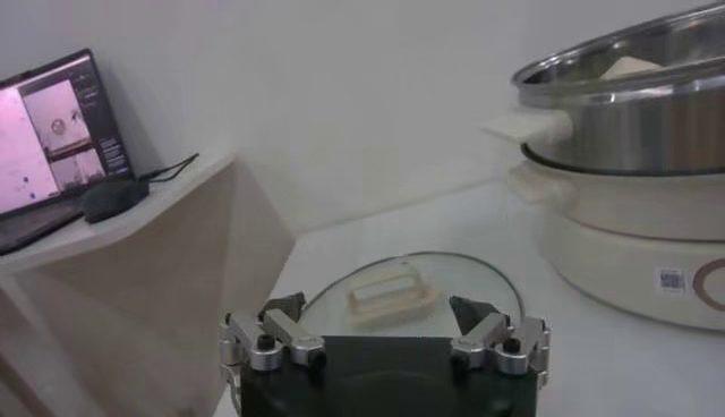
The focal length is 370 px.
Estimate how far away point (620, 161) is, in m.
0.28
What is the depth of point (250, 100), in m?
0.70
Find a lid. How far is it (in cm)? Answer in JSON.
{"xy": [389, 300], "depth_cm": 42.4}
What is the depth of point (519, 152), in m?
0.68
